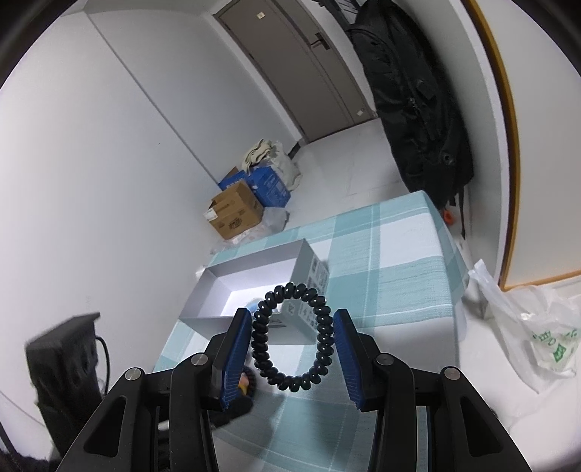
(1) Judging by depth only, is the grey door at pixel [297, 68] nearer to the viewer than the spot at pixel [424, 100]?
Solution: No.
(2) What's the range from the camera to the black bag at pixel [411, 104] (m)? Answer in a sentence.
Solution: In camera coordinates, the black bag at pixel [411, 104] has a depth of 0.308 meters.
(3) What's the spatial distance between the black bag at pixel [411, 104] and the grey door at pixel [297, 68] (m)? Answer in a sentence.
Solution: The actual distance between the black bag at pixel [411, 104] and the grey door at pixel [297, 68] is close to 2.225 meters.
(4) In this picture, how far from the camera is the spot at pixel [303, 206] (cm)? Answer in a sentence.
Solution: The distance from the camera to the spot at pixel [303, 206] is 142.4 centimeters.
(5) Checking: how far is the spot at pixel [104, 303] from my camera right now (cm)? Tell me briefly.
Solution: The depth of the spot at pixel [104, 303] is 75.4 centimeters.
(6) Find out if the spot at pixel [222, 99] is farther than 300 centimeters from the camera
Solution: No.
